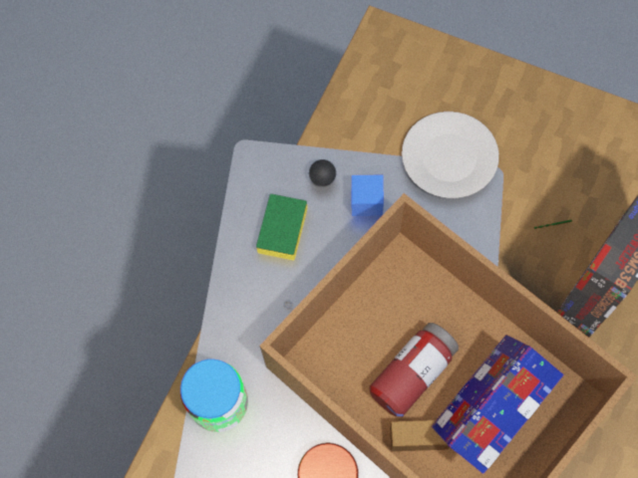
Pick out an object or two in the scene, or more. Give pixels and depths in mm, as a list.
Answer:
- sponge (281, 226): 1434 mm

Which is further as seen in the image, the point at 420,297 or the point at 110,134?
the point at 110,134

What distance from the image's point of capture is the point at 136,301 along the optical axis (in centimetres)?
232.6

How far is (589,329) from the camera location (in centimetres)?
126.3

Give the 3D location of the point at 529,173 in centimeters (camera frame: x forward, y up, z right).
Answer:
(148.9, 10.2, 33.1)

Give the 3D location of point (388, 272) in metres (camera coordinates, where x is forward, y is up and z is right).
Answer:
(1.430, -0.050, 0.104)

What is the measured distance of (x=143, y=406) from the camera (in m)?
2.229

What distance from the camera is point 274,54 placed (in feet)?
8.462

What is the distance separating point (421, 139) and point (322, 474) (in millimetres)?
546

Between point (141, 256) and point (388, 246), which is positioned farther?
point (141, 256)

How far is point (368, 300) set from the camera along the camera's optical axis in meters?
1.414

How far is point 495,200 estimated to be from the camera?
1473mm

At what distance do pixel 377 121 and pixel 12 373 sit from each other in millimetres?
1219

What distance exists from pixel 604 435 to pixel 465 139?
49.8cm

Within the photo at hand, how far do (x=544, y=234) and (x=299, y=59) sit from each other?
1.283m

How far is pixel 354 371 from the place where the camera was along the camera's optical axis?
1.374 meters

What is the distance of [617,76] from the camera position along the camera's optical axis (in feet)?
8.302

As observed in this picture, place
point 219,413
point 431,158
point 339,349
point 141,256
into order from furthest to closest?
point 141,256
point 431,158
point 339,349
point 219,413
